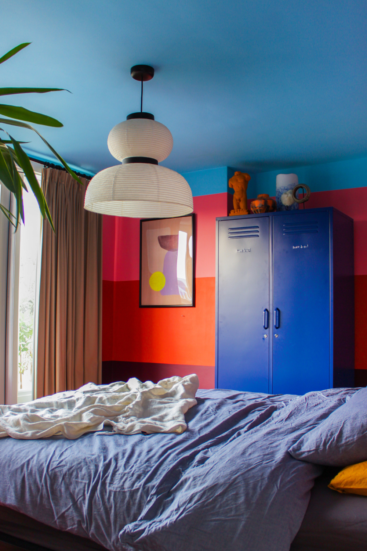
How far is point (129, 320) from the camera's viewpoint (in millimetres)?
4867

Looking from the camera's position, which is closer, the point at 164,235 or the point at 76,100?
the point at 76,100

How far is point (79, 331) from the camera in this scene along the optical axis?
13.9ft

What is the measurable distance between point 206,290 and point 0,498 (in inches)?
116

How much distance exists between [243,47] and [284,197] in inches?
66.7

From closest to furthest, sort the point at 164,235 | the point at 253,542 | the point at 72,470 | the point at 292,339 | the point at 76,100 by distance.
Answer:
the point at 253,542, the point at 72,470, the point at 76,100, the point at 292,339, the point at 164,235

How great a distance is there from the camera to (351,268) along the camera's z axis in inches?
153

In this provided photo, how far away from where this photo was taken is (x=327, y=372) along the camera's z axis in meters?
3.40

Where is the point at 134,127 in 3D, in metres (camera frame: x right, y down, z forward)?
(-0.26, -0.77, 2.27)

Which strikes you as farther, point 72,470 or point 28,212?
point 28,212

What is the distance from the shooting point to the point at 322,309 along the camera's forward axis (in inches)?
136

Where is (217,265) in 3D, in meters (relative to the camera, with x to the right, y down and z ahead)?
(0.31, -0.09, 3.98)

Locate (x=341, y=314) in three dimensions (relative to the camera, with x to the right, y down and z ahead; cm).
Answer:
(129, 32, 357)

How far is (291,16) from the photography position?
2094 millimetres

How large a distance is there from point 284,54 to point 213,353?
2783mm

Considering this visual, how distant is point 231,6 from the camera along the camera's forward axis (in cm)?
204

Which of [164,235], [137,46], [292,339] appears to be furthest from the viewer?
[164,235]

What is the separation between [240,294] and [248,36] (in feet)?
6.95

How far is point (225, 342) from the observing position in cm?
386

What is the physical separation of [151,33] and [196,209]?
2332mm

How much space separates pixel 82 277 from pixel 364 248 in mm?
2679

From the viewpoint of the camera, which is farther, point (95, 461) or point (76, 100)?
point (76, 100)

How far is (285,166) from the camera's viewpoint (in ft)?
14.1
